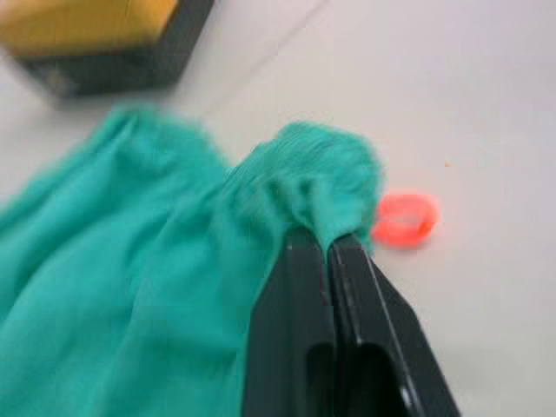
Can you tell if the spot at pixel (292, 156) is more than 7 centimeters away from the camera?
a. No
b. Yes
b
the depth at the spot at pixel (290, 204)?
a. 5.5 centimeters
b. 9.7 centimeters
b
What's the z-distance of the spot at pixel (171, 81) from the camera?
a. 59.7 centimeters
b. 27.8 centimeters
b
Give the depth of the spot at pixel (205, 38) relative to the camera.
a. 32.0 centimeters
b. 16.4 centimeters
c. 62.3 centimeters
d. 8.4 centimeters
a
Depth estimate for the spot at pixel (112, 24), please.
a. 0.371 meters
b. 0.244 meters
b
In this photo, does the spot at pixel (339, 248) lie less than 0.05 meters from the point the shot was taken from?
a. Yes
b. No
b
